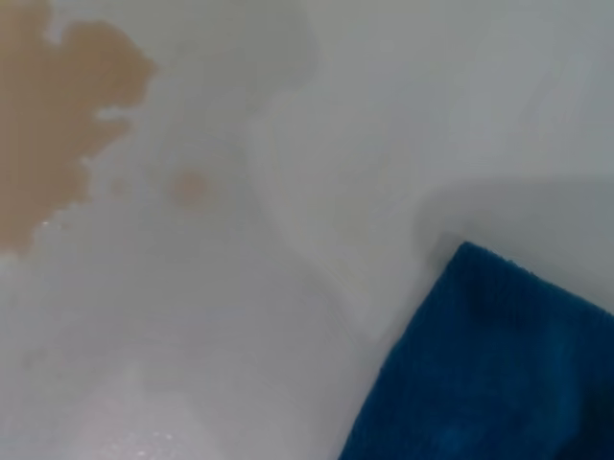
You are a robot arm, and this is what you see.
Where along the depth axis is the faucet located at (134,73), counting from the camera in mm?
not in frame
Locate a blue rag and estimate the distance from the camera (mm).
(499,364), 220 millimeters
